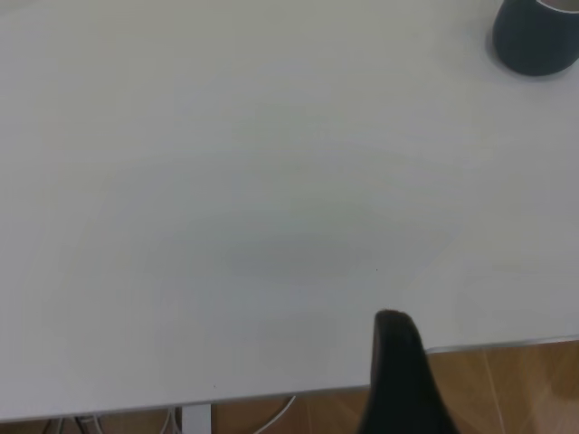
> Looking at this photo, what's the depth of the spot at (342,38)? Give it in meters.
0.606 meters
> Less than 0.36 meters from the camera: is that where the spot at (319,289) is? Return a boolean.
False
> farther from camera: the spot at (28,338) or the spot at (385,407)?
The spot at (28,338)
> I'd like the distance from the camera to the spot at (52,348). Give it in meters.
0.465 meters
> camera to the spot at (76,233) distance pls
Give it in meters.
0.509 meters
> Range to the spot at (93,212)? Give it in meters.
0.518 meters
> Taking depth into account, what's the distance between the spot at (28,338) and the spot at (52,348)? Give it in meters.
0.023 meters
